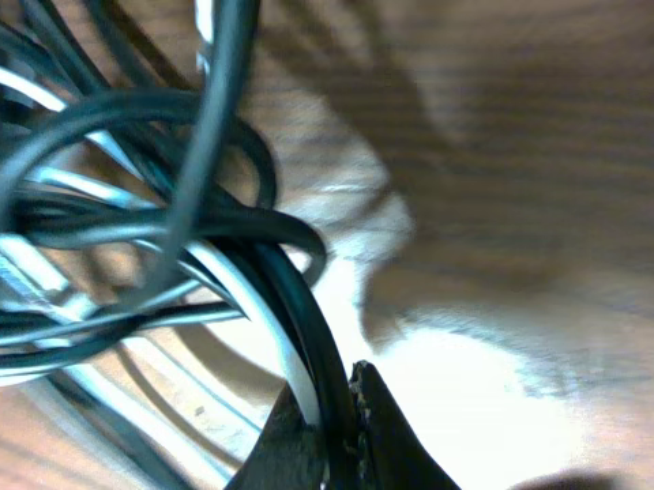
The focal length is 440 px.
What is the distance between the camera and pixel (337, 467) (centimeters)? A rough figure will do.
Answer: About 7 cm
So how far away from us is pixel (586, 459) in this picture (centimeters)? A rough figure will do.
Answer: About 11 cm
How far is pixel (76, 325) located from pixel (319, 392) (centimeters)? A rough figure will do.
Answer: About 7 cm
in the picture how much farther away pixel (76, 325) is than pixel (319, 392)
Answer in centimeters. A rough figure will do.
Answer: About 4 cm
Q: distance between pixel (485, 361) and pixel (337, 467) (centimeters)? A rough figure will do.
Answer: About 5 cm
